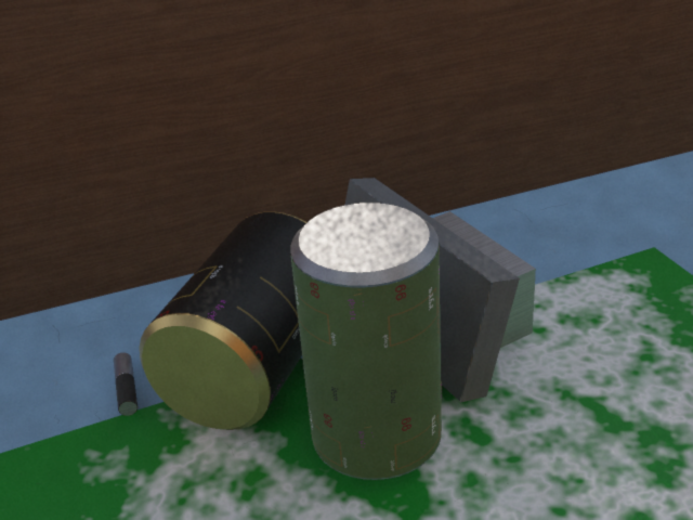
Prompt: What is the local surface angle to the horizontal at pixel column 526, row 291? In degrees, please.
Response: 90

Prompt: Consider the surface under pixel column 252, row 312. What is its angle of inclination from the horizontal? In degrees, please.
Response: 38

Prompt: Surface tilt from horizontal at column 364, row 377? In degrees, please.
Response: 90

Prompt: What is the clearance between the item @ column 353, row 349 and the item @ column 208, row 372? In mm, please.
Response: 15

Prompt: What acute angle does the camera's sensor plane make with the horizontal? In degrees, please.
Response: 57

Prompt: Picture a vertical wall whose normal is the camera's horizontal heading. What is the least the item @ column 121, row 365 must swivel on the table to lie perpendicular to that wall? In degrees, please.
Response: 13

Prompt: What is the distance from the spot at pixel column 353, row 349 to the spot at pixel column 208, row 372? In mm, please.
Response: 94

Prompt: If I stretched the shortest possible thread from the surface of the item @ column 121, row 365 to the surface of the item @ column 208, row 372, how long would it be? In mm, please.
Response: 17

